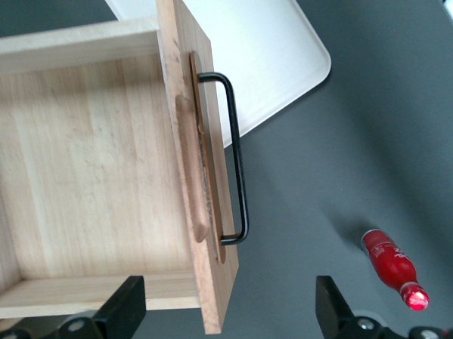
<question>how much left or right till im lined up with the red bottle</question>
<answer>Right 22.0cm</answer>
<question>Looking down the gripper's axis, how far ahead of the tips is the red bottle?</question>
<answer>24.6cm</answer>
